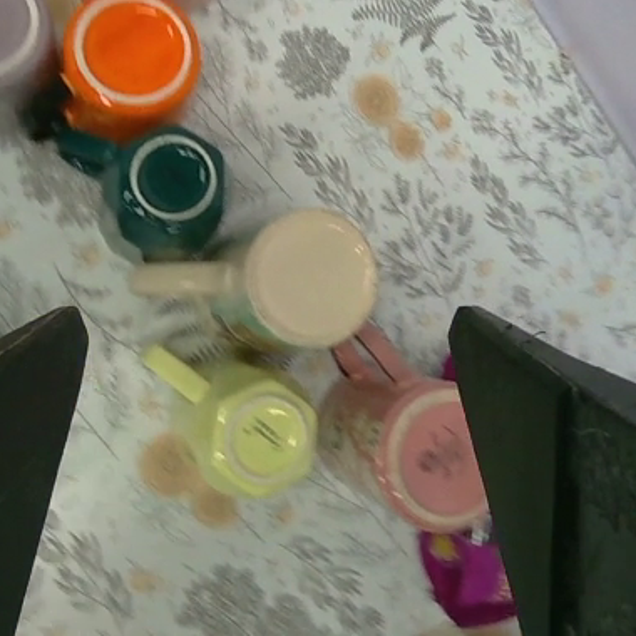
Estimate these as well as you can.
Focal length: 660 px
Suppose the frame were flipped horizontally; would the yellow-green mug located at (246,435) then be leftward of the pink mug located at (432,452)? no
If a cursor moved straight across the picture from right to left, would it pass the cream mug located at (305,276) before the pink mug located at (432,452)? no
